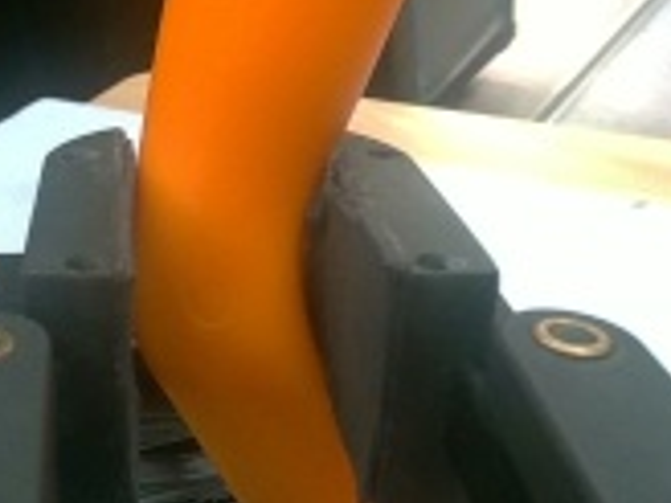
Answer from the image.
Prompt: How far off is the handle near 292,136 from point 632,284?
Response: 33.2 centimeters

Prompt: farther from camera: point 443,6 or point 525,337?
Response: point 443,6

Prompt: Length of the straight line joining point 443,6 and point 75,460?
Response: 190.8 centimeters

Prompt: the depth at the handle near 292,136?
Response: 8.7 centimeters

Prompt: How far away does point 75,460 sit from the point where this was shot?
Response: 7.6 centimeters

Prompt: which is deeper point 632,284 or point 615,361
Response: point 632,284

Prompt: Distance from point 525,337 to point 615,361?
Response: 0.7 centimeters

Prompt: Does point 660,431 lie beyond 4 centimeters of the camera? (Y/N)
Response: Y

